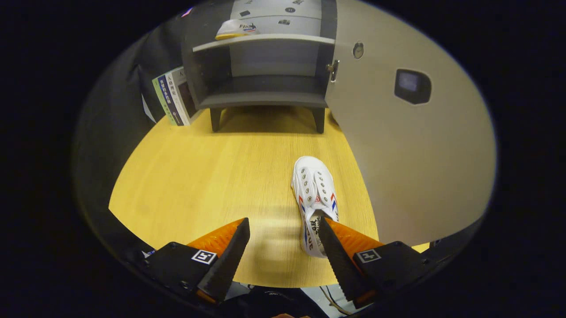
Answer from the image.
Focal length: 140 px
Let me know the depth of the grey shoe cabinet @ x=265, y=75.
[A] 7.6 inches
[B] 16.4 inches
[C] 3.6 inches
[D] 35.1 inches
B
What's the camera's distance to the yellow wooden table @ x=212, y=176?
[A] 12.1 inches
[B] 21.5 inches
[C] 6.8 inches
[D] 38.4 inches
A
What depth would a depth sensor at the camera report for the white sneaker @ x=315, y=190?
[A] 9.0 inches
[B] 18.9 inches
A
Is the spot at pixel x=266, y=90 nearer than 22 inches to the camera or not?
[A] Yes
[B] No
A
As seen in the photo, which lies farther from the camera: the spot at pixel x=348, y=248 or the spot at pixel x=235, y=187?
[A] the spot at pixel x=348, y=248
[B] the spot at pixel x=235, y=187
B
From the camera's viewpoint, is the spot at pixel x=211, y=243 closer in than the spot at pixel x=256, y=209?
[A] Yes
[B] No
A
